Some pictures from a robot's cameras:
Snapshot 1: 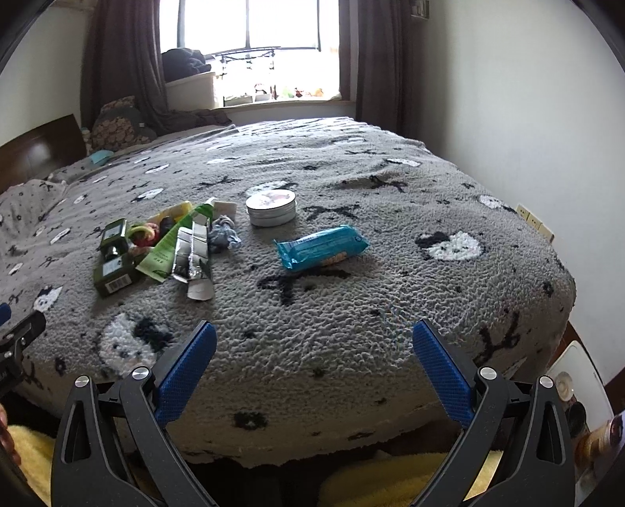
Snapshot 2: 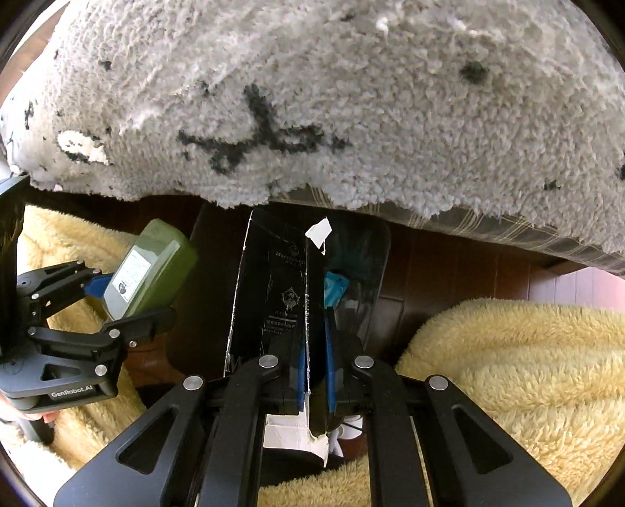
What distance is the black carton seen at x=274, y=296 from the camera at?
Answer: Approximately 0.126 metres.
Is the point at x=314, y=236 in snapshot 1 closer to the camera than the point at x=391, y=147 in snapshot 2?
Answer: No.
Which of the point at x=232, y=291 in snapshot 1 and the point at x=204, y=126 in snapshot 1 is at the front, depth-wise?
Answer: The point at x=232, y=291 in snapshot 1.
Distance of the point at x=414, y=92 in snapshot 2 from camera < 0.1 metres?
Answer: Yes.
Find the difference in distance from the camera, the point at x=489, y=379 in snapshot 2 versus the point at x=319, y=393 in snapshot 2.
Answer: Approximately 0.037 metres.
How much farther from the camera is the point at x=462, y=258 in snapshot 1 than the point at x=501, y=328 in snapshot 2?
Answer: 0.089 metres.
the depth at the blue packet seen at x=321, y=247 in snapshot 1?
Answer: Approximately 0.240 metres.
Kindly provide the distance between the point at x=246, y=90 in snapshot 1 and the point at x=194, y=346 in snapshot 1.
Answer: Approximately 2.093 metres.
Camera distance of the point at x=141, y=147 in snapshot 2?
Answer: Approximately 0.127 metres.
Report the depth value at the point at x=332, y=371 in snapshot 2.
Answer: Approximately 0.076 metres.
